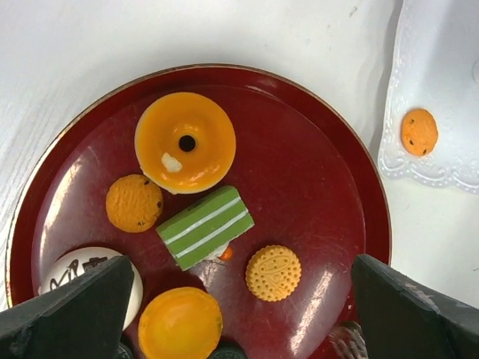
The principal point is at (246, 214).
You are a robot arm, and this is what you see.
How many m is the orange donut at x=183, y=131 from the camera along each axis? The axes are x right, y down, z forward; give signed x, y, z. (-0.043, -0.057, 0.263)
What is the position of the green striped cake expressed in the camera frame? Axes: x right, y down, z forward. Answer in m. (-0.026, 0.007, 0.279)
